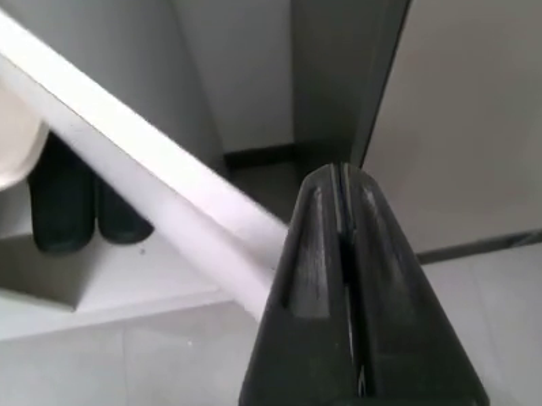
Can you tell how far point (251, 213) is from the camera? 12.6 centimetres
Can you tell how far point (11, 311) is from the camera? 70.8 centimetres
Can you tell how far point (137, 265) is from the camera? 83.6 centimetres
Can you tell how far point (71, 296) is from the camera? 81.9 centimetres
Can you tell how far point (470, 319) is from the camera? 94.0 centimetres
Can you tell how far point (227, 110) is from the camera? 79.6 centimetres
